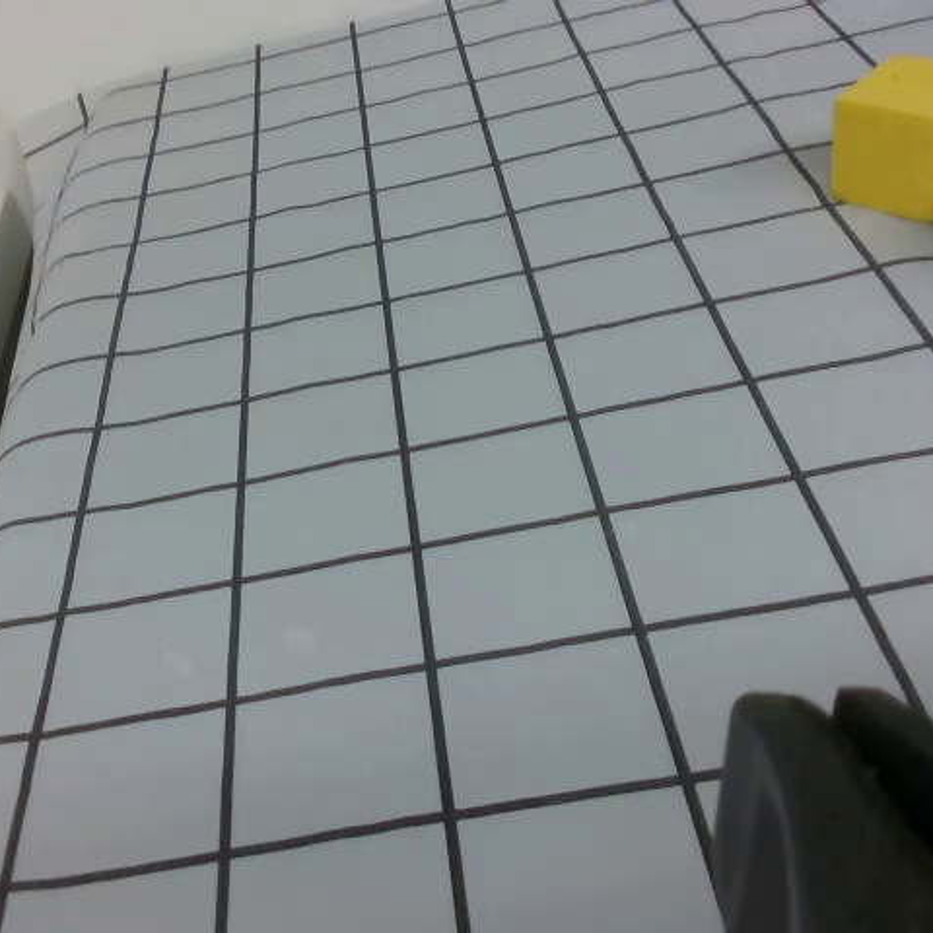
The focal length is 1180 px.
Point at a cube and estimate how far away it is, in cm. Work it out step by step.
Location: (910, 117)
Opposite edges: (894, 212), (918, 56)
Size in the image = √((918 − 894)² + (212 − 56)²) = 158 px
Real size ≈ 4.9 cm
Distance from the camera = focal length × real size ÷ size in the image = 1180 × 4.9 ÷ 158 = 36.6 cm
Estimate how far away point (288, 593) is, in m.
0.324
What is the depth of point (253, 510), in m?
0.352
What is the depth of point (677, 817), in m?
0.252
